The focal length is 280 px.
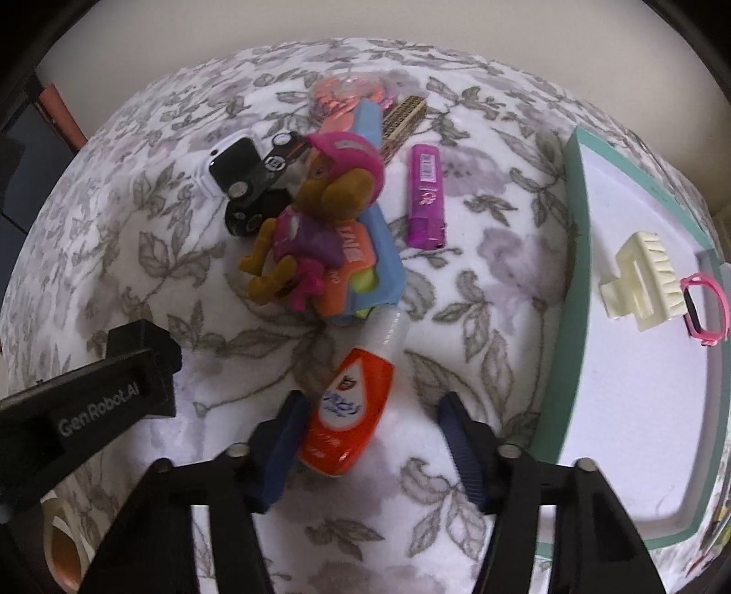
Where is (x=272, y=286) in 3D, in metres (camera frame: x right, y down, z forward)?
(-0.039, -0.014, 0.107)

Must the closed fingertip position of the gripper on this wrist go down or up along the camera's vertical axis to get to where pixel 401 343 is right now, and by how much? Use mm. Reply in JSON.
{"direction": "up", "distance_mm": 27}

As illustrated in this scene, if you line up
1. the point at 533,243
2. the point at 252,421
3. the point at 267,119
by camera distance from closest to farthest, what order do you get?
the point at 252,421 < the point at 533,243 < the point at 267,119

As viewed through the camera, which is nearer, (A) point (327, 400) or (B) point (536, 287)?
(A) point (327, 400)

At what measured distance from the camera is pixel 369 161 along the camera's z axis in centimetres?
9.8

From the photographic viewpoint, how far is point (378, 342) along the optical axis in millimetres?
114

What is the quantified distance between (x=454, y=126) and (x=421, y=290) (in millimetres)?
151

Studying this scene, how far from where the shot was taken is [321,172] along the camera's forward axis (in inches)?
3.82

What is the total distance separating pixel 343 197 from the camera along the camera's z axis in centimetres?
9.6

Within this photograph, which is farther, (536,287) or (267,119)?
(267,119)

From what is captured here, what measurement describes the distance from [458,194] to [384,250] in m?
0.073

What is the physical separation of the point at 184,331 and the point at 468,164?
0.209 metres

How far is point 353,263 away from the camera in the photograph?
0.120 meters

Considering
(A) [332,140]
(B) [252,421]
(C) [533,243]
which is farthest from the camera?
(C) [533,243]

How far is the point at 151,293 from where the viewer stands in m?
0.145

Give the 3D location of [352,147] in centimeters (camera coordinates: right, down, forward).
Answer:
(-0.7, -6.7, 9.3)

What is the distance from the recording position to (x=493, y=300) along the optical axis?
13.6 centimetres

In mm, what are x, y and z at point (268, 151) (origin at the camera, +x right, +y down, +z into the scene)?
(-77, -130, 175)

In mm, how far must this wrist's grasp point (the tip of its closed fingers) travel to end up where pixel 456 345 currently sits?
47

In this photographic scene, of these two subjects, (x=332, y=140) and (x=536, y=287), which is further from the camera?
(x=536, y=287)

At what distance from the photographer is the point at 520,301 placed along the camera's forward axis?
0.442 ft

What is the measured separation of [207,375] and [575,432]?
0.198m

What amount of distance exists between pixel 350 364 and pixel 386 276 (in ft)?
0.135

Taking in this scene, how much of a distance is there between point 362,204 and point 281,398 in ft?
0.305

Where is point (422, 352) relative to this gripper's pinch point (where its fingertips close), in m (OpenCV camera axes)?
(0.023, -0.023, 0.000)

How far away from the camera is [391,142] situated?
0.152 metres

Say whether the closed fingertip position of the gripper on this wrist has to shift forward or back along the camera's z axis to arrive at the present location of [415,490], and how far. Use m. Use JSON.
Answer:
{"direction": "back", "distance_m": 0.018}
